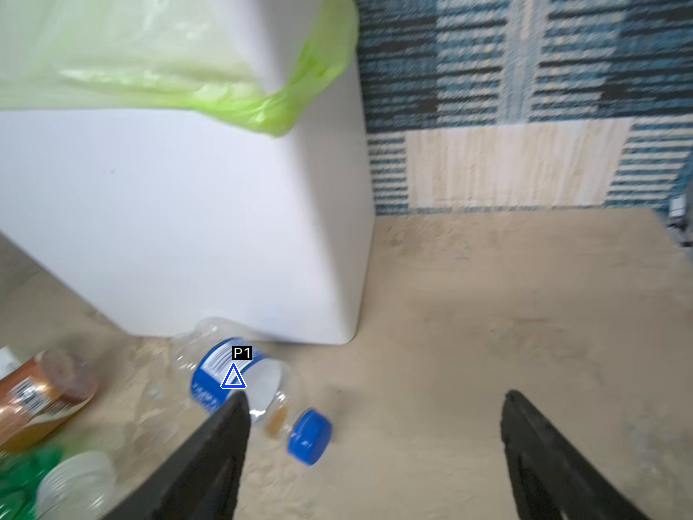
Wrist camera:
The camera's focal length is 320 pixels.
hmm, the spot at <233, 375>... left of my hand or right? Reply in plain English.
Going by the photo, left.
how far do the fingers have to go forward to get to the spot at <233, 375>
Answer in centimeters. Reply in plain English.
The spot at <233, 375>: 11.1 centimetres.
